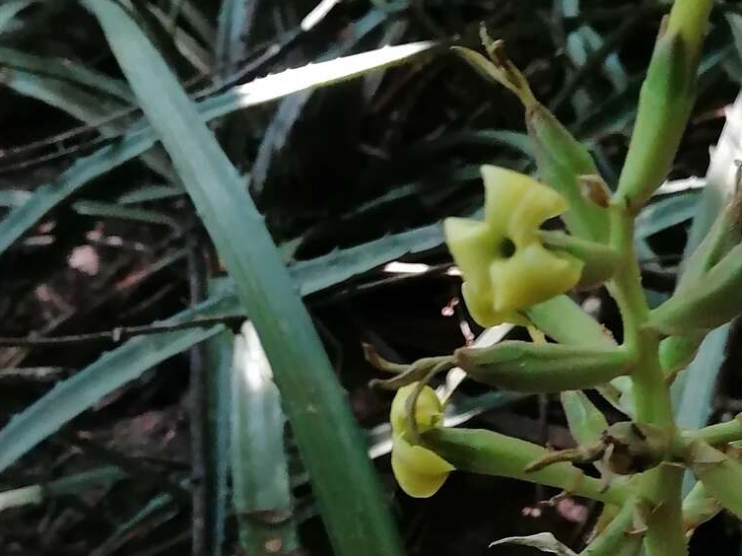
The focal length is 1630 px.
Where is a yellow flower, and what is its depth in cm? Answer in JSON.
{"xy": [509, 248], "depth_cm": 31.8}
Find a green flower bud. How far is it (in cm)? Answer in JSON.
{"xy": [669, 83], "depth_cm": 36.5}
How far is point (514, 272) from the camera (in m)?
0.31
